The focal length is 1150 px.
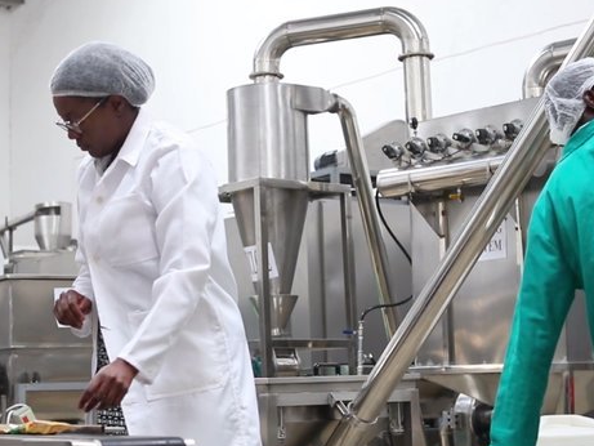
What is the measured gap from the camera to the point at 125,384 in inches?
81.3

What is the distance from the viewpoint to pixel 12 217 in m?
8.94

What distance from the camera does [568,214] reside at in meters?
2.08

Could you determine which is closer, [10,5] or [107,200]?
[107,200]

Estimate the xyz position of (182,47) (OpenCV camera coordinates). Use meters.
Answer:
(-0.71, -1.09, 7.12)

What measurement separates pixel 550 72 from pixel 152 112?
392cm

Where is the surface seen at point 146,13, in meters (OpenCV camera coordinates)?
(-0.99, -1.37, 7.54)

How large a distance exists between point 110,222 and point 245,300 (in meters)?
2.16

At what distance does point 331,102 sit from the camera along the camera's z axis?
4049mm

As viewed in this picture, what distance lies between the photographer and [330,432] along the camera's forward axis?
129 inches

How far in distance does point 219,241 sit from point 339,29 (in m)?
2.24

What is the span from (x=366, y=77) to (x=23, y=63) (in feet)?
13.5

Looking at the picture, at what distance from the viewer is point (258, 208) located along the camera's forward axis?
12.2 ft

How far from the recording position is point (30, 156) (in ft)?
28.8

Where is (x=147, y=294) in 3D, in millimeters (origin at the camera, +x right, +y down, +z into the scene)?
(-302, 145, 2321)

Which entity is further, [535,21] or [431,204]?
[535,21]

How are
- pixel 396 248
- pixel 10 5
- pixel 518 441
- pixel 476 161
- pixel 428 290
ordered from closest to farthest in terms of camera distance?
pixel 518 441 → pixel 428 290 → pixel 476 161 → pixel 396 248 → pixel 10 5

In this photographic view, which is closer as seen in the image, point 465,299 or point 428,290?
point 428,290

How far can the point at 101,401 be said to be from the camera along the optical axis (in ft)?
6.75

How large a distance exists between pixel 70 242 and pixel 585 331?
12.8ft

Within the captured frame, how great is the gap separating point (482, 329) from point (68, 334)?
164 centimetres

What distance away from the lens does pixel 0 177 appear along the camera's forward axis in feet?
29.5

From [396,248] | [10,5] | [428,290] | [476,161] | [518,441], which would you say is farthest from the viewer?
[10,5]
